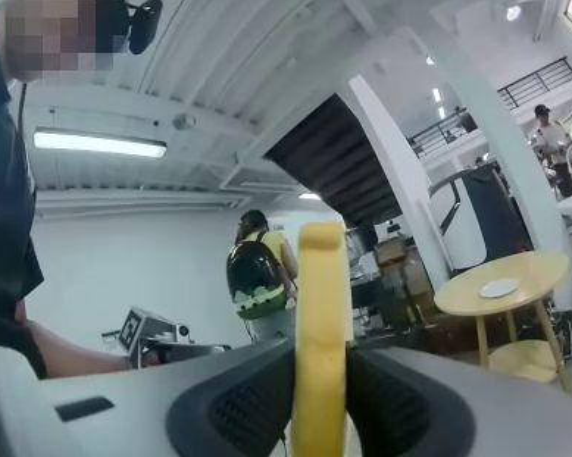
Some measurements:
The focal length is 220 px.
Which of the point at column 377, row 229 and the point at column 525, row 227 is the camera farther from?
point at column 377, row 229
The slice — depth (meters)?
Not in view.
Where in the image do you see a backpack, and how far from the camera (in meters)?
column 250, row 276, 1.17 meters
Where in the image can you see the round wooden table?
column 519, row 274
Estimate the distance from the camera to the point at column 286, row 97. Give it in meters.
2.15
